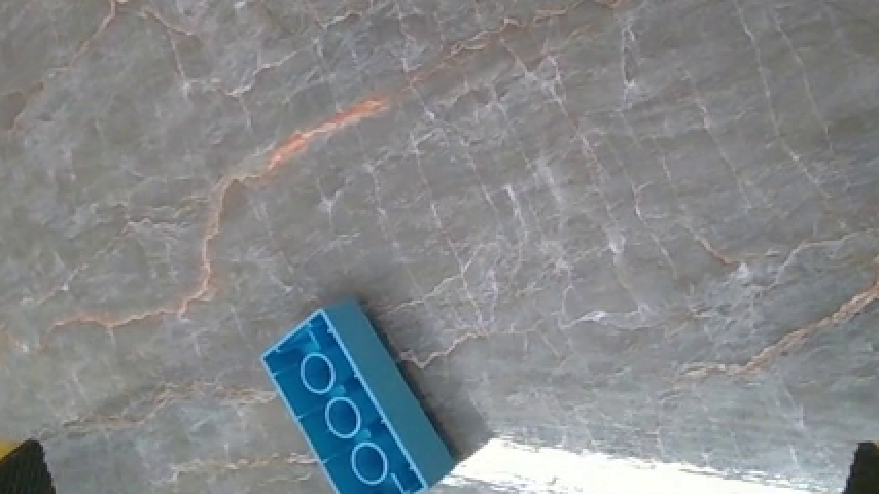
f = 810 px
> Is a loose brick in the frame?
Yes
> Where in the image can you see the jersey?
No jersey in view, so I can't say.
